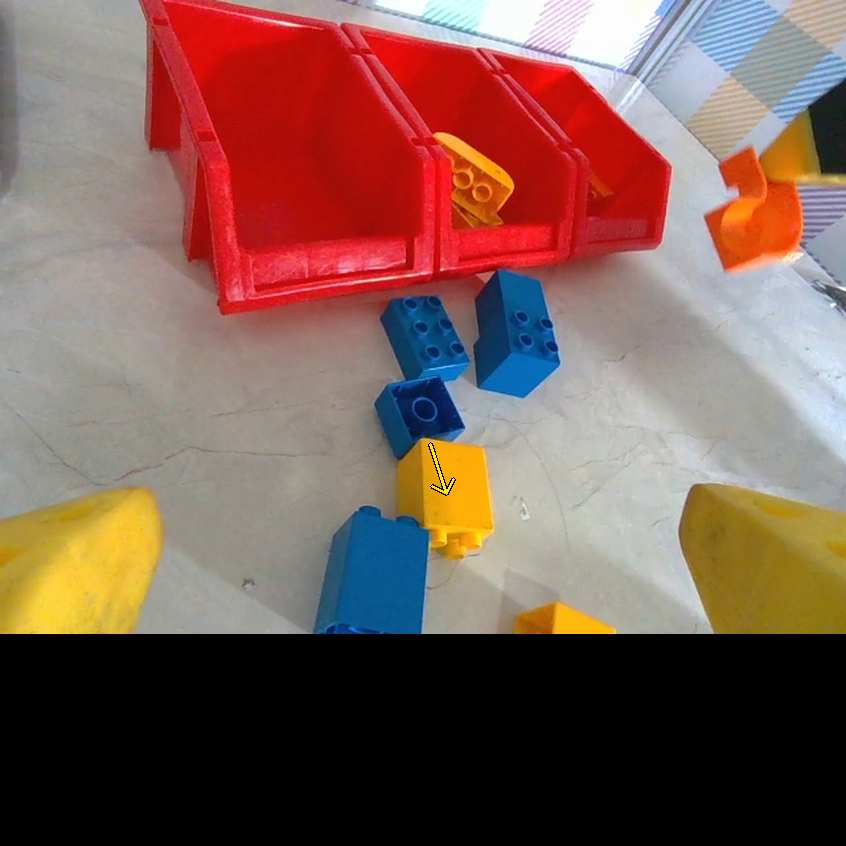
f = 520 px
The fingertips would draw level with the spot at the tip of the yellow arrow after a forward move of 95 mm.
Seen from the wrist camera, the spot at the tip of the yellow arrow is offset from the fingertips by 12 mm right.
